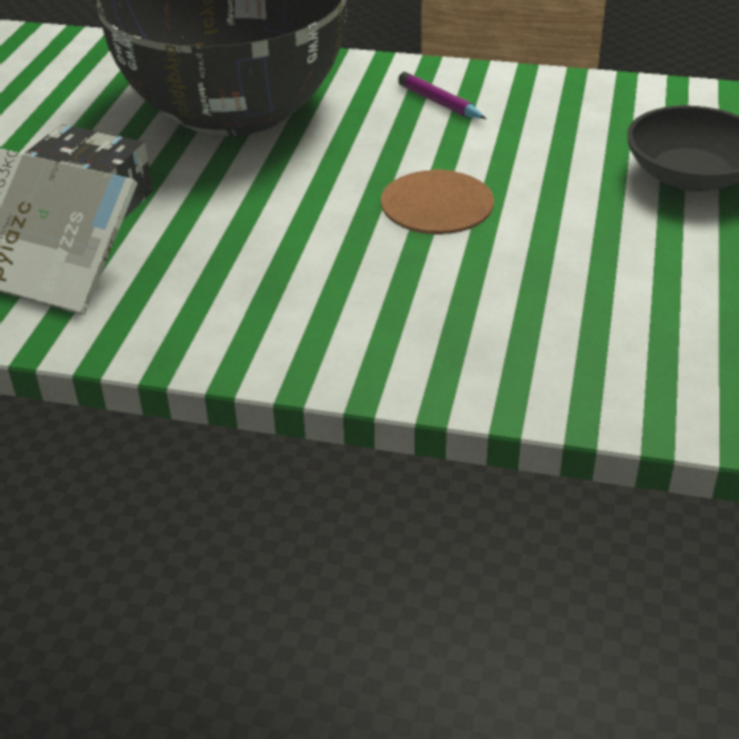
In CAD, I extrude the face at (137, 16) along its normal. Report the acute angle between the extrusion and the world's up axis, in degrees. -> 74 deg
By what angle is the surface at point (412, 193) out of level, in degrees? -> 0 deg
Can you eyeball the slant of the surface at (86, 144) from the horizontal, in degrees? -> 0 deg
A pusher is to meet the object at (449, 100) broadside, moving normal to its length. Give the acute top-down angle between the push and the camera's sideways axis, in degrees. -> 41 deg
